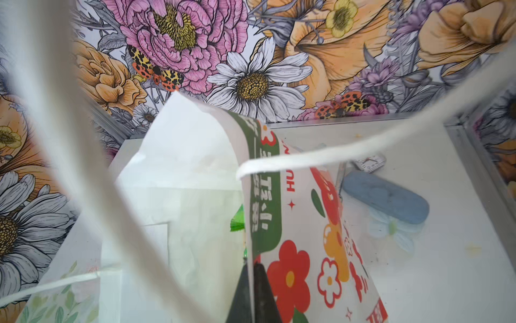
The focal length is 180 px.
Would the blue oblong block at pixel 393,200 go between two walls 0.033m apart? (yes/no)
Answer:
No.
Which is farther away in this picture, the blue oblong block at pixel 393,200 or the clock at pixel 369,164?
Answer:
the clock
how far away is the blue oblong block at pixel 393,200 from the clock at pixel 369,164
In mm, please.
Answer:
Straight line: 96mm.
